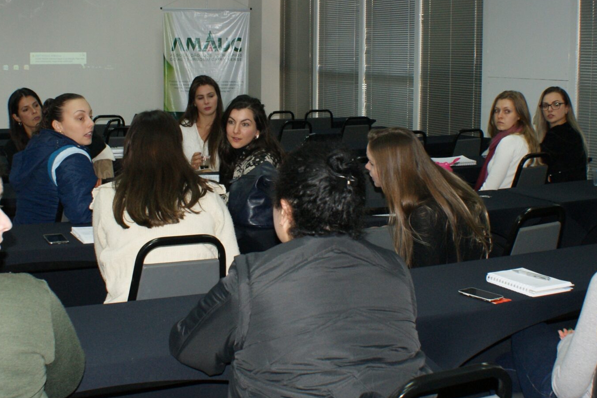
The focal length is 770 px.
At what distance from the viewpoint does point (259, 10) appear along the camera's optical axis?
432 inches

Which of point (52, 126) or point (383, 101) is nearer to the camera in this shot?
point (52, 126)

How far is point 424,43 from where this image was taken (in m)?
8.45

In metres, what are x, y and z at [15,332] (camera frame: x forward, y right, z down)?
(1.52, -0.55, 0.26)

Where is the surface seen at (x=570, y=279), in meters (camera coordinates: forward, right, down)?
(2.73, 0.96, 0.28)

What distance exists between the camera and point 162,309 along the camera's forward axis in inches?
94.1

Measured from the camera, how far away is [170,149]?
2.99 metres

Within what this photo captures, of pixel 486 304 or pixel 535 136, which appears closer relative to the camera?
pixel 486 304

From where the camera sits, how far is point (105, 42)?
10.4m

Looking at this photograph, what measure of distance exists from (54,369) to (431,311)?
1157 mm

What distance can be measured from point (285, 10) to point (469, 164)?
6.00 m

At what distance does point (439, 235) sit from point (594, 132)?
14.0ft

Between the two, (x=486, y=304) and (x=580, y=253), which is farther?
(x=580, y=253)

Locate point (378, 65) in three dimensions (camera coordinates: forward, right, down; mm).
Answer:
(9286, 977, -1633)

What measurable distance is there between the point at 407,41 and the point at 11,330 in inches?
304

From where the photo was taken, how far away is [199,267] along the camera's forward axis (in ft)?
8.92

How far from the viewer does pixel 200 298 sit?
250 centimetres

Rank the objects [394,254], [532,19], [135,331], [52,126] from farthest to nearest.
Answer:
[532,19], [52,126], [135,331], [394,254]

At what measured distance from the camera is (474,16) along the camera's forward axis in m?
7.69

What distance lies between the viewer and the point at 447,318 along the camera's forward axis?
2.38 m

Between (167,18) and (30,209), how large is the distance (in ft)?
21.4

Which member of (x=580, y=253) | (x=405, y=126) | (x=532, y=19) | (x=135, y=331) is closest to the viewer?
(x=135, y=331)

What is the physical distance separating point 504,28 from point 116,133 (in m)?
4.08
